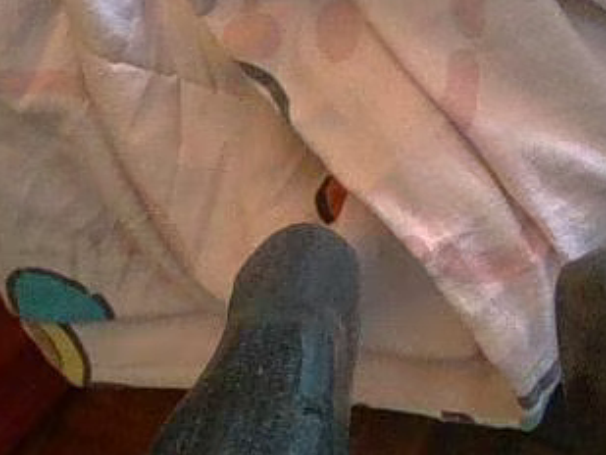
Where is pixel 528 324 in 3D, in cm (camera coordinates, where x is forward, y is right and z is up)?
(25.0, 7.2, -3.1)

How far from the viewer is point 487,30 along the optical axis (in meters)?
0.23

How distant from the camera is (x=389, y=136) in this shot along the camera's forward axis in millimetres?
241

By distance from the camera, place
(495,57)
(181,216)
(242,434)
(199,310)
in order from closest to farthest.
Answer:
(242,434)
(495,57)
(181,216)
(199,310)

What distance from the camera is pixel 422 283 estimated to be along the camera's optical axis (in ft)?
0.89

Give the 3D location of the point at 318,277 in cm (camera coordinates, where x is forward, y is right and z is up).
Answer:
(8.8, 0.2, -0.6)

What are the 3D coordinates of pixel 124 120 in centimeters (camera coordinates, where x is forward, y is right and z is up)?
(30.9, -6.6, 4.0)

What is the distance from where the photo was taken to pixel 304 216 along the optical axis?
0.28m

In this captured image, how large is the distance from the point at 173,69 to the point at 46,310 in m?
0.17

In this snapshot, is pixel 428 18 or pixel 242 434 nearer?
pixel 242 434

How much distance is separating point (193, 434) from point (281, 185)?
0.719 ft

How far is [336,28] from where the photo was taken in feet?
0.80

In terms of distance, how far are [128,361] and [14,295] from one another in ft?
0.21

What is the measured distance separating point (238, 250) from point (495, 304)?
103 mm

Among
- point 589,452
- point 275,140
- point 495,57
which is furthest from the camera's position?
point 275,140

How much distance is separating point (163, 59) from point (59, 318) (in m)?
0.17

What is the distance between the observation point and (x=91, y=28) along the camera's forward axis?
0.967 feet

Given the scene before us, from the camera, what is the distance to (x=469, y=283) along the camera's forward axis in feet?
0.79

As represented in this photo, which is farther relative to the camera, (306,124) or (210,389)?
(306,124)

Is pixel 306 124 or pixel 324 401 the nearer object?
pixel 324 401

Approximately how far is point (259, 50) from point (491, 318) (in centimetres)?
11.3

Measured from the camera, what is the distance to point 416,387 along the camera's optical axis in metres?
0.34

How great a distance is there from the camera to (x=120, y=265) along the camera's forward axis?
1.229 ft
